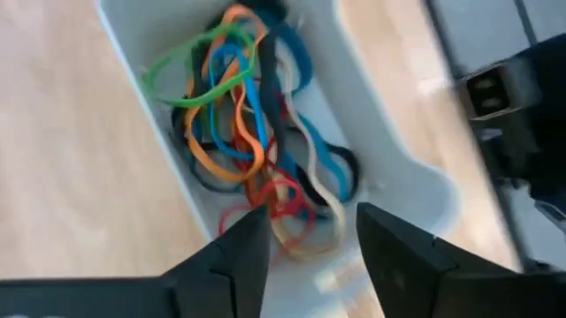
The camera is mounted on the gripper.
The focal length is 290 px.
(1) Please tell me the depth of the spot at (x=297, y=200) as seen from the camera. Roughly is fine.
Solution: 20 centimetres
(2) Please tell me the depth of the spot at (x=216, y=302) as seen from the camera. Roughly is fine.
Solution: 5 centimetres
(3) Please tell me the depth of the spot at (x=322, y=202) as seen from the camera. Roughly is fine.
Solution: 21 centimetres
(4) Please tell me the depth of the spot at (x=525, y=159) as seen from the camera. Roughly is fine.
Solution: 26 centimetres
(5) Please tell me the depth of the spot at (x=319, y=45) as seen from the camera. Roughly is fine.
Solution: 22 centimetres
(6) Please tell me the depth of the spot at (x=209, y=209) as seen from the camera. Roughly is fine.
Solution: 20 centimetres
